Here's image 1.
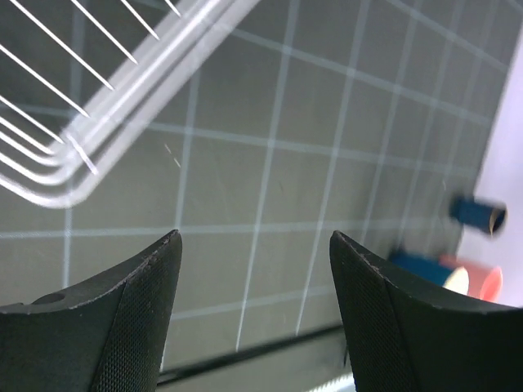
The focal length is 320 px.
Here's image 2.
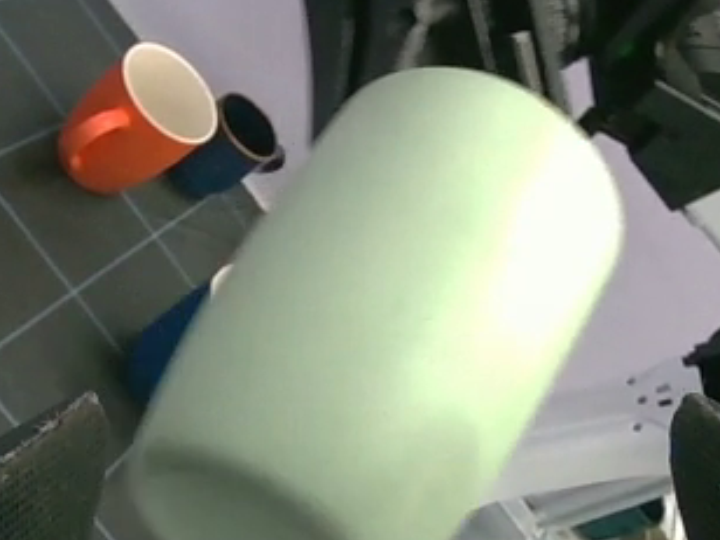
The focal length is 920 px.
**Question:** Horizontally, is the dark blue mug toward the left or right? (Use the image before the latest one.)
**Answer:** Right

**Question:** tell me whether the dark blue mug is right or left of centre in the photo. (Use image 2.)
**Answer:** Left

